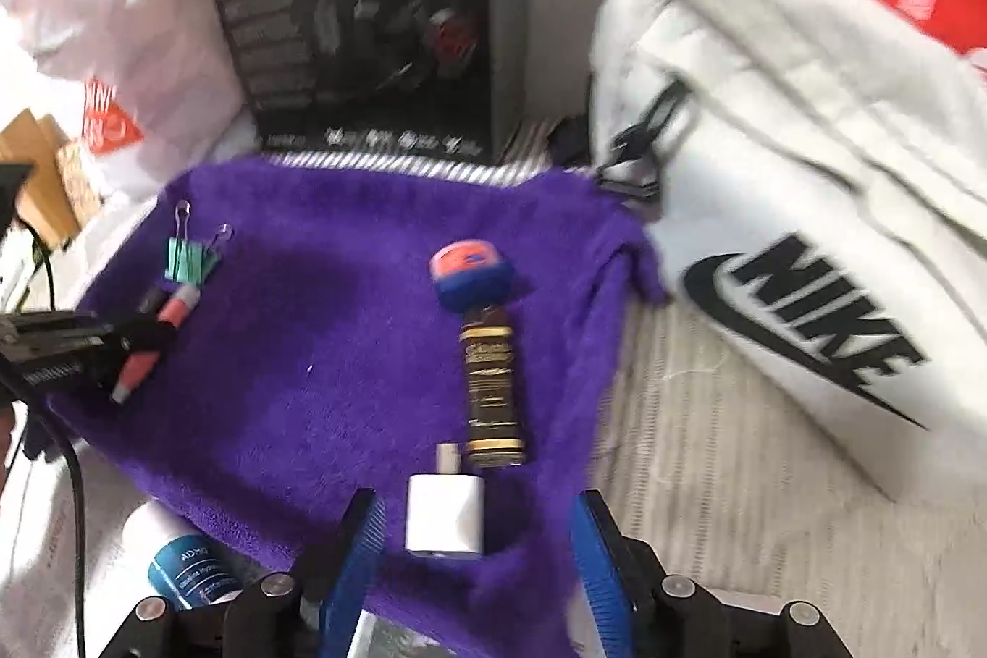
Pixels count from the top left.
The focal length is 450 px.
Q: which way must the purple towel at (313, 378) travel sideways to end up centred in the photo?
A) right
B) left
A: A
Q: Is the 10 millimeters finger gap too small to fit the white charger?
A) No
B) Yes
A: B
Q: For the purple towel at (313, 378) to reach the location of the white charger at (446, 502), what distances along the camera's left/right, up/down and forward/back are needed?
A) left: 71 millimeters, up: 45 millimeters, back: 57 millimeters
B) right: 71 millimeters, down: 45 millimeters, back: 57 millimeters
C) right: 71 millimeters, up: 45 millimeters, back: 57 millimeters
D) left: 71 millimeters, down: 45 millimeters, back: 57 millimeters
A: B
